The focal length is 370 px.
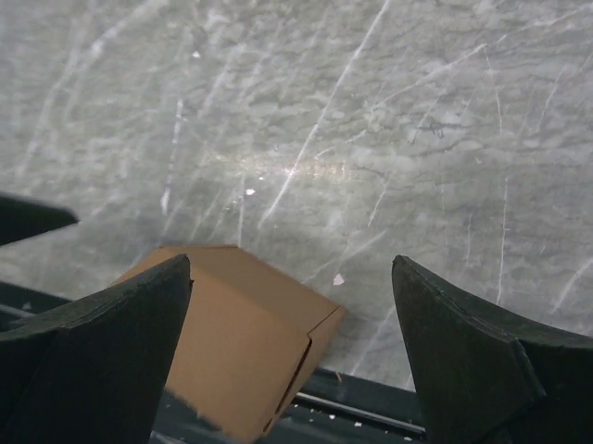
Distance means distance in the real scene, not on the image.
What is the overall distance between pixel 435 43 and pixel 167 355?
11.02 inches

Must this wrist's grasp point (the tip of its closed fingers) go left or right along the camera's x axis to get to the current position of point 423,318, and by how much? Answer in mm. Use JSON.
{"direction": "right", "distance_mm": 41}

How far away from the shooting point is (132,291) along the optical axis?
0.333 feet

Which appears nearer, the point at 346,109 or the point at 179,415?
the point at 346,109

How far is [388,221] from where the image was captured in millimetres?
281

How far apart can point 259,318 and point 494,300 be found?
6.69 inches

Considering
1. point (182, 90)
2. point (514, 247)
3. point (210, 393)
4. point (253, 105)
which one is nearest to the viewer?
point (210, 393)

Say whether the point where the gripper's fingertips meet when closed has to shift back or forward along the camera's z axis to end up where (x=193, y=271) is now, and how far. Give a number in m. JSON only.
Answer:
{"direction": "forward", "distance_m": 0.064}

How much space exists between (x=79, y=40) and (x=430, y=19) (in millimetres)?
352

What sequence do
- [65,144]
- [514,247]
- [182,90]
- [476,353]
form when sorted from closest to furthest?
1. [476,353]
2. [514,247]
3. [182,90]
4. [65,144]

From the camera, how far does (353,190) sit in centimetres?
29.0

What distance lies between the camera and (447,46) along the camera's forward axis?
0.274 metres

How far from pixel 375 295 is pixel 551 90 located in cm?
19.3

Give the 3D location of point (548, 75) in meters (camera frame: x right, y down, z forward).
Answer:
(0.172, -0.102, 0.254)

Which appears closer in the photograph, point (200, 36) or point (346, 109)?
point (346, 109)

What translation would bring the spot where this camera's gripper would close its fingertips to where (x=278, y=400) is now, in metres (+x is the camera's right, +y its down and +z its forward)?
(-0.008, 0.080, 0.047)

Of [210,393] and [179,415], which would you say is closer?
[210,393]

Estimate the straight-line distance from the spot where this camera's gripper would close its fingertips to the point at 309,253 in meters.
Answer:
0.150

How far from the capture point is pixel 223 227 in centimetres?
32.2

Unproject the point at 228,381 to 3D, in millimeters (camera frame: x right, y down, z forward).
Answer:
(-41, 88, 197)

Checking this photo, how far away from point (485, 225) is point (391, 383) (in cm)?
13.7

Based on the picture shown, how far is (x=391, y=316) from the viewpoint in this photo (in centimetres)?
27.7

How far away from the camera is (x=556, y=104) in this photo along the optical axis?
25.2 centimetres

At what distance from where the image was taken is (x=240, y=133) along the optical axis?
12.64 inches

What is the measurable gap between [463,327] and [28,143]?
0.475 m

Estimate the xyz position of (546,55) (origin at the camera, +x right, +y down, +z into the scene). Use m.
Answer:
(0.172, -0.117, 0.255)

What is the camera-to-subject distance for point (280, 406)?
204 mm
